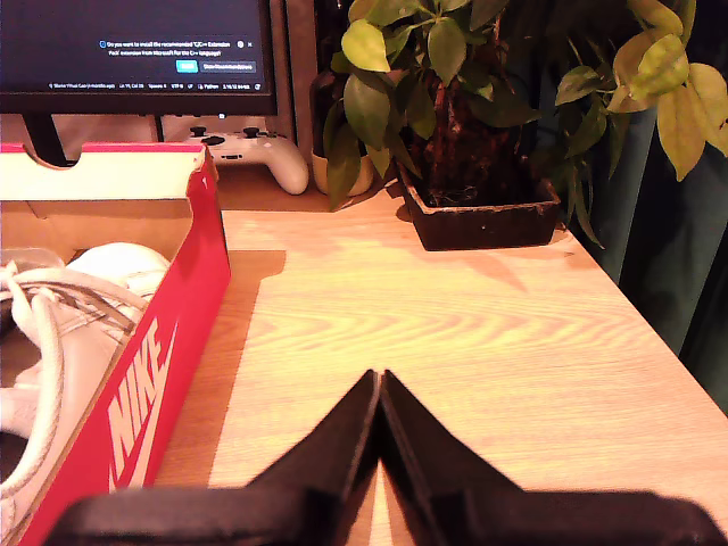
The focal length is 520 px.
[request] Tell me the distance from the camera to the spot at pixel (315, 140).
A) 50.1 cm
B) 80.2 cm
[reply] A) 50.1 cm
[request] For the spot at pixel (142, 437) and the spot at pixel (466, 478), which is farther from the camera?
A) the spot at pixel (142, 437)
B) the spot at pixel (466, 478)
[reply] A) the spot at pixel (142, 437)
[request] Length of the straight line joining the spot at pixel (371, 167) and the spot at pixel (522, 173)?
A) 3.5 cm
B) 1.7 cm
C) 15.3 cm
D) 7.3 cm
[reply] C) 15.3 cm
